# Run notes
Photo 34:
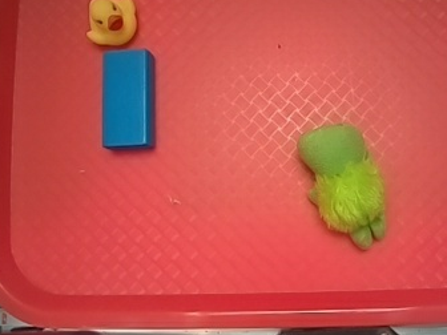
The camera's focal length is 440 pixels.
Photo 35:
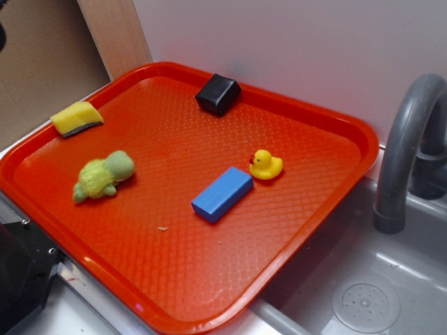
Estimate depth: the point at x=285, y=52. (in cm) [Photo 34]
about 28.2 cm
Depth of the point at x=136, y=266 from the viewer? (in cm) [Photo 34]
about 28.0 cm
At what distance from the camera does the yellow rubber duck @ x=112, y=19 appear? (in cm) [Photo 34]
about 28.9 cm
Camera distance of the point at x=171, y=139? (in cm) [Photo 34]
about 28.7 cm
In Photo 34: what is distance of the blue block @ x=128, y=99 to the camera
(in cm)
about 28.3 cm
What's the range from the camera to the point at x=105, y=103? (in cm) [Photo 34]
about 28.7 cm
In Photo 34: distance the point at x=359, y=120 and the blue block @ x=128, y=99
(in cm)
about 14.5 cm
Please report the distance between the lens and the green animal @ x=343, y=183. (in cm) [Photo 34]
about 24.7 cm
